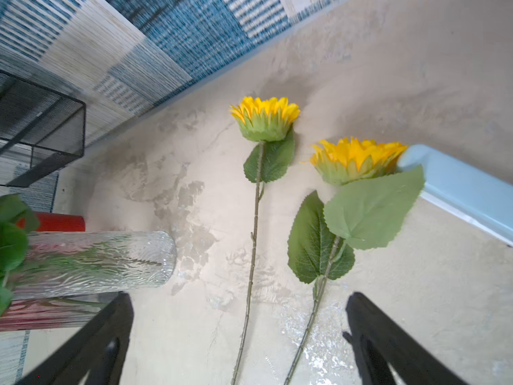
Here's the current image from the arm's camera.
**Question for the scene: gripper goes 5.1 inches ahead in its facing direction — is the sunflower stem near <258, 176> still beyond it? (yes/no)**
yes

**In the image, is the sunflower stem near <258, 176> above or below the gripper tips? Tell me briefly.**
The sunflower stem near <258, 176> appears above the gripper tips in the image.

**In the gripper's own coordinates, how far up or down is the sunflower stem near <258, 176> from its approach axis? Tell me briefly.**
Move the gripper 4 centimetres down.

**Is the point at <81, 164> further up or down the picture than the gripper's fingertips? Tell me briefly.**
In the picture, the point at <81, 164> appears further up.

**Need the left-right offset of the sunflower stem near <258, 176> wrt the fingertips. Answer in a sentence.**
The side offset from the fingertips to the sunflower stem near <258, 176> works out to 2 centimetres to the right.

